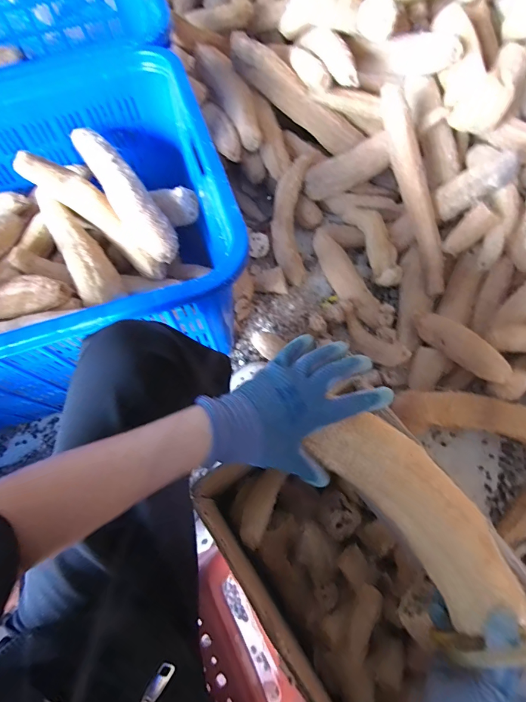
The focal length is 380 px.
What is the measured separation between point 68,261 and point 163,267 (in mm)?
177

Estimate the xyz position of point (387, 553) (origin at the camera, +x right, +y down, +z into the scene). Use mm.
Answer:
(179, 290, 539)

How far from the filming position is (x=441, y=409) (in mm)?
709

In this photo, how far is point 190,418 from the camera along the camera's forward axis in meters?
0.315

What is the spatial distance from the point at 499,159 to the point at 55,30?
1286 millimetres

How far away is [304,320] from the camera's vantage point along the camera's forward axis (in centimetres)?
88.6

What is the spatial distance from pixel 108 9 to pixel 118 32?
0.255ft

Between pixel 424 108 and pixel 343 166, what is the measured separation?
229 millimetres

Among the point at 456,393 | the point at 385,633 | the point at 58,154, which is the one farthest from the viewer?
the point at 58,154

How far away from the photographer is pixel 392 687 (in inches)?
19.46

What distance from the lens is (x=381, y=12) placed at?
73.5 centimetres

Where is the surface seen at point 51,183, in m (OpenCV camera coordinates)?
(-0.418, -0.331, 0.741)

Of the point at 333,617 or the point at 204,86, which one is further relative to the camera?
the point at 204,86

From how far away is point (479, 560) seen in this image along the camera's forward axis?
0.319m

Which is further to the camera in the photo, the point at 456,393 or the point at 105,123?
the point at 105,123

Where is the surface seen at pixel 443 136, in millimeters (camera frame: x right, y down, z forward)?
(422, -500, 878)

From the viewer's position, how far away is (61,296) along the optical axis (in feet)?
2.345

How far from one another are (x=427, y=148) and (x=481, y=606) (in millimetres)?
931

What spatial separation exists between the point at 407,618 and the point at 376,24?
1055 mm

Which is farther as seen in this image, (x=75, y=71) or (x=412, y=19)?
(x=412, y=19)

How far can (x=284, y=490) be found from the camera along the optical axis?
24.34 inches

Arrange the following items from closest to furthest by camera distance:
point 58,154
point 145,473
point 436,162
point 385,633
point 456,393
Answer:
point 145,473 < point 385,633 < point 456,393 < point 58,154 < point 436,162

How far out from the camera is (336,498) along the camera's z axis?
1.890 feet
